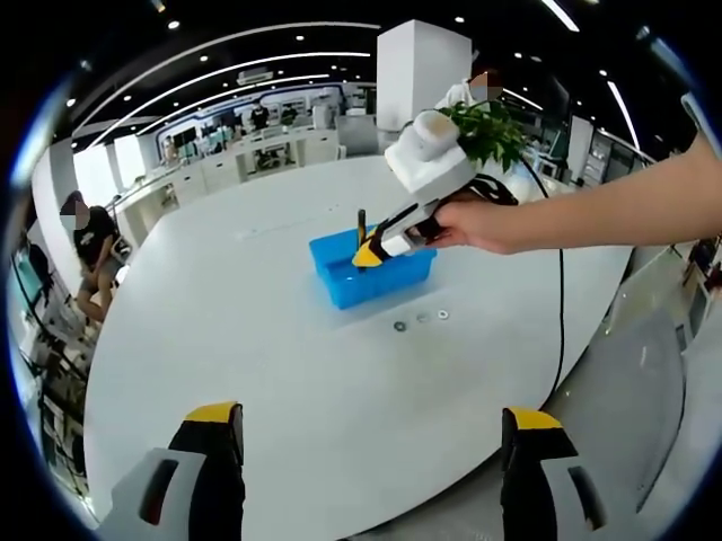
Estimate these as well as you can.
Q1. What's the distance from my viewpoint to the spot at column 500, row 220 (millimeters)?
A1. Somewhere near 197 millimeters.

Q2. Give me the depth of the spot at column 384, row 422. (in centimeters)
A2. 22.2 centimeters or so.

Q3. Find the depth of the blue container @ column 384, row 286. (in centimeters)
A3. Somewhere near 34.5 centimeters.

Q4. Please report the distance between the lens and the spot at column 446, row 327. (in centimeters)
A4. It's about 31.2 centimeters away.

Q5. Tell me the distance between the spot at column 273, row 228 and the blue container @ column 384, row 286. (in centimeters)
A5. Roughly 34.0 centimeters.

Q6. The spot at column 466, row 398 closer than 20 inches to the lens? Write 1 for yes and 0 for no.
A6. 1

